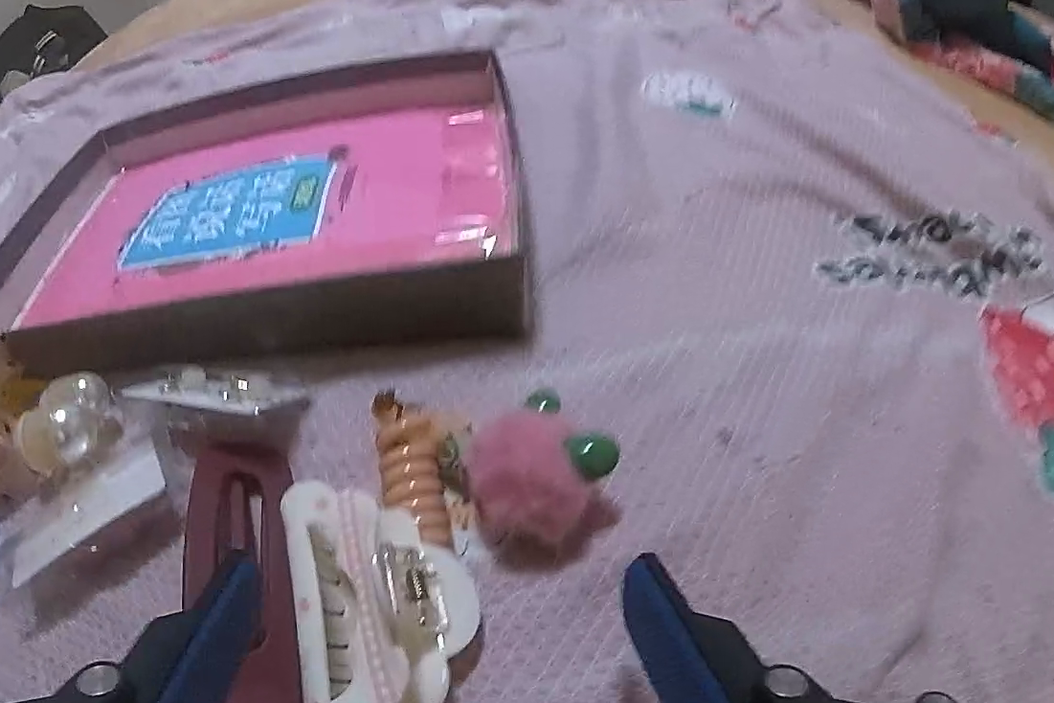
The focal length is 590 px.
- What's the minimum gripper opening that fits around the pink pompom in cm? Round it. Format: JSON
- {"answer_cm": 3}
